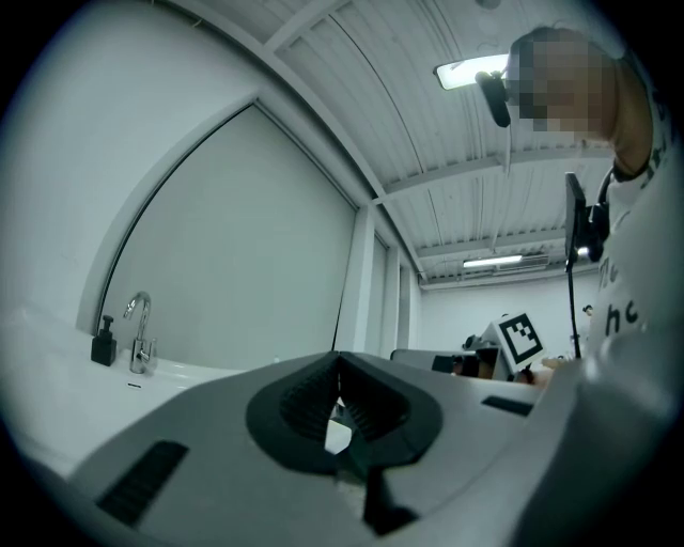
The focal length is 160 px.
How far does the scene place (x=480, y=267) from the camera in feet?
10.232

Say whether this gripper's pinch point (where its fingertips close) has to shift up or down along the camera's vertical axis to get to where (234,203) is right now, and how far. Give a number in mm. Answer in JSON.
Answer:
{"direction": "up", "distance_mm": 455}

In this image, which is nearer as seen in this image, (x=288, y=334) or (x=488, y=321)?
(x=288, y=334)

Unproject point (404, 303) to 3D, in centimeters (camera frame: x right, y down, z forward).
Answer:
(121.6, 57.7, 293.0)

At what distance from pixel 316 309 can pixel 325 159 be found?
1.372m

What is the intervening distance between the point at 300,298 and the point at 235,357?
0.569 metres

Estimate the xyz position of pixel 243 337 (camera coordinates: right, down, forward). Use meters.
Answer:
(-0.536, 0.349, 0.775)

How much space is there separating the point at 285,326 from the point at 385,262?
1.934m

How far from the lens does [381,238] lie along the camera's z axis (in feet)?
7.953

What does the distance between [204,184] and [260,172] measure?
388mm

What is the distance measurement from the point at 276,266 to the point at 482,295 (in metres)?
4.480

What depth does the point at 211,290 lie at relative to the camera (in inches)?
26.29

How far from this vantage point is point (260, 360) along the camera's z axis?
0.835m

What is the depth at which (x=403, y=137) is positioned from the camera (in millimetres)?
1259

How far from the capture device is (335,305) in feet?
4.750

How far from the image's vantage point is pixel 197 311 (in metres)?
0.603

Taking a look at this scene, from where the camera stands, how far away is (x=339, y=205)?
162.6cm

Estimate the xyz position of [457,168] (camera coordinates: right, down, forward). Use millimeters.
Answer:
(1272, -1149, 1336)

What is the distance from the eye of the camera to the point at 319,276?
4.307 ft

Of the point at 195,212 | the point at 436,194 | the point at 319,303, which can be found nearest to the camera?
the point at 195,212

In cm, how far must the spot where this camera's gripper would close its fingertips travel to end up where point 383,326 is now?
228.6

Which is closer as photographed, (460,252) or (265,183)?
(265,183)

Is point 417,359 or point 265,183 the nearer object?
point 417,359

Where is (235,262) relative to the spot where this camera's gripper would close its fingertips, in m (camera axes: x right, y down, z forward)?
(-0.576, -0.116, 0.673)

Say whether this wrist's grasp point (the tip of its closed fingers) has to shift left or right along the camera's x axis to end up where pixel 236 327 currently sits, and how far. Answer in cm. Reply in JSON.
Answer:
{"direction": "left", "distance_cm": 56.4}

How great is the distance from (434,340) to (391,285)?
2.324m

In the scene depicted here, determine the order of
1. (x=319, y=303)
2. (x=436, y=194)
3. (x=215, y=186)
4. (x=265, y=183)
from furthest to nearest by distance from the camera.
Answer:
(x=436, y=194) > (x=319, y=303) > (x=265, y=183) > (x=215, y=186)
